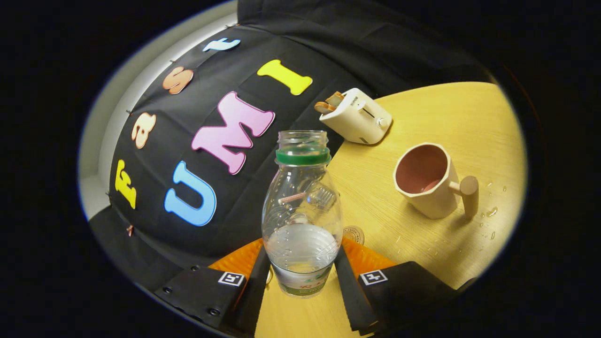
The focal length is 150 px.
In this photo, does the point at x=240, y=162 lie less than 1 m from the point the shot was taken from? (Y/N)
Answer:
Y
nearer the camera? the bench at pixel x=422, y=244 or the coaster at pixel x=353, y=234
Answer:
The bench
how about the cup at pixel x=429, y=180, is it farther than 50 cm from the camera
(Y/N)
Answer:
N
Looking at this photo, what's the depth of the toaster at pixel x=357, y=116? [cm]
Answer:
35.7 cm
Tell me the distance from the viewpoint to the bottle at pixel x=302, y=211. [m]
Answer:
0.090 m
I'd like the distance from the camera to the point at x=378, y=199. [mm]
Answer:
306 mm
